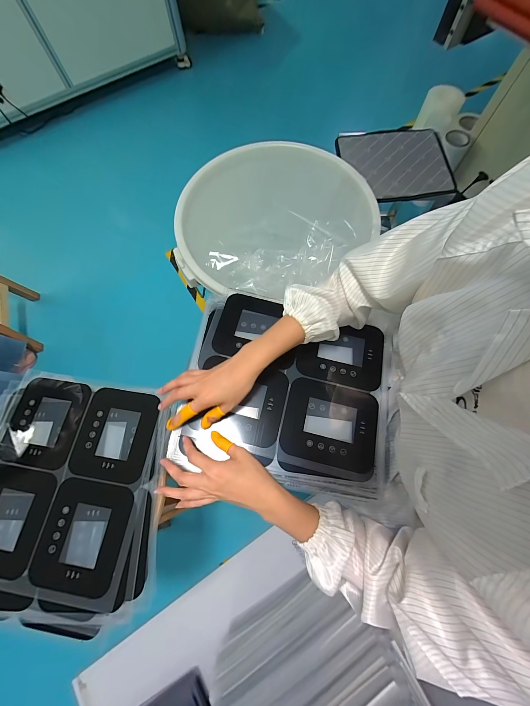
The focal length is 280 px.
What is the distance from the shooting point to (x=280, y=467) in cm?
41.5

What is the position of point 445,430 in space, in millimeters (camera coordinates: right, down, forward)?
(166, 71, 254)

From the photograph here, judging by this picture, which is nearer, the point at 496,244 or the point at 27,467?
the point at 496,244

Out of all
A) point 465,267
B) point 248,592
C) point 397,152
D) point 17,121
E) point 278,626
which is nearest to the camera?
point 465,267

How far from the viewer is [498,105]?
1.013 m

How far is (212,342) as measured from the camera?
1.575 feet

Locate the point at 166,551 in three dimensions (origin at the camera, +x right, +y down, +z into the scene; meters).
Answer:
(-0.324, 0.654, 0.911)

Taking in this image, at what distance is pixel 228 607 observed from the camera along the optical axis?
1.152 meters

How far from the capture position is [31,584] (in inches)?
16.05

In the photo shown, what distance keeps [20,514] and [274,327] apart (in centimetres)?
50.2

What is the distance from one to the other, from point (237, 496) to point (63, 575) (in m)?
0.300

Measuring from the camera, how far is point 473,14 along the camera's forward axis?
612 millimetres

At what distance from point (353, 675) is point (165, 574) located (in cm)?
66.7

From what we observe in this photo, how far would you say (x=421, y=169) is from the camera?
32.42 inches

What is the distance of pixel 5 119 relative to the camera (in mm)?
1484

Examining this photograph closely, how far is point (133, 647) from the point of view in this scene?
0.971 m

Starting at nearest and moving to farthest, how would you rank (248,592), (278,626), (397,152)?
1. (278,626)
2. (397,152)
3. (248,592)

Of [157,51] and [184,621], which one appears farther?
[157,51]

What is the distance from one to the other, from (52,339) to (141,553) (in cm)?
136.4

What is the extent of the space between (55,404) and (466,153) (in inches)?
64.44

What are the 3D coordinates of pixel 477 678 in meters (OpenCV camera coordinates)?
(0.165, 0.253, 0.215)

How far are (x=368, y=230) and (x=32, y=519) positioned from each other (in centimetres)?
91.3

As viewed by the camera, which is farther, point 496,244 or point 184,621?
point 184,621
